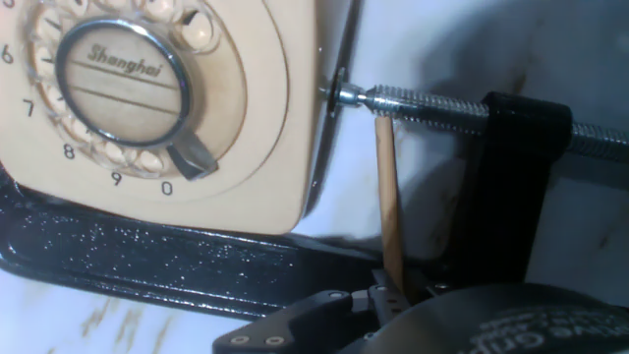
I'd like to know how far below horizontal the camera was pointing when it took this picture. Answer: 86 degrees
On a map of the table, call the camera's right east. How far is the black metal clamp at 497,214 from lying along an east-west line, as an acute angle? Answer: 81 degrees
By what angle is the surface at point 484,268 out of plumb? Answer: 83 degrees
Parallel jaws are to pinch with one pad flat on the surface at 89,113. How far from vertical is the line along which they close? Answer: 26 degrees
